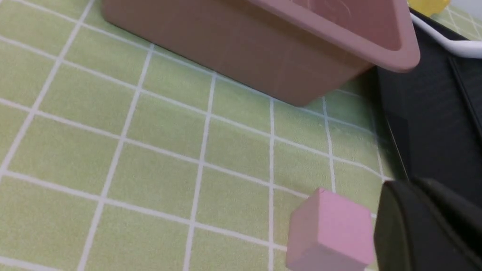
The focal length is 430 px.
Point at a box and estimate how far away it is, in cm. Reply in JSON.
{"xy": [245, 34], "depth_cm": 26.4}
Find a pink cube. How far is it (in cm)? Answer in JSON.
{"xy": [330, 233], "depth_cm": 21.8}
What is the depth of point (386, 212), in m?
0.107
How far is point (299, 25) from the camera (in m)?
0.236
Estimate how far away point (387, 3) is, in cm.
31.4
